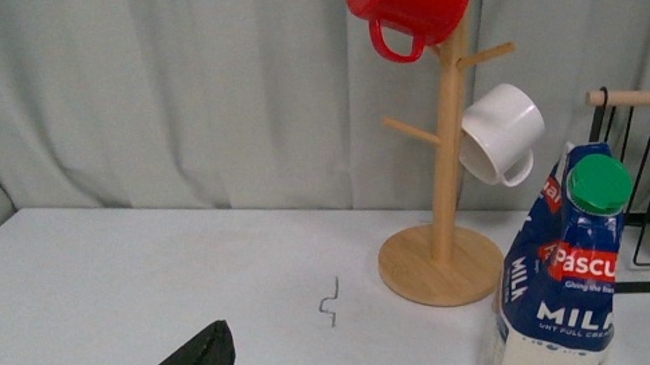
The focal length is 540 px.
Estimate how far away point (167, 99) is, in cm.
55.0
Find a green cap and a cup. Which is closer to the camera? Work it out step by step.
Green cap: pixel (600, 183), depth ~ 27.8 cm
Cup: pixel (502, 125), depth ~ 46.8 cm
Compare the depths: 27.8 < 46.8
Closer: green cap
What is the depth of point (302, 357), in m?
0.444
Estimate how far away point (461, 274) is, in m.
0.518
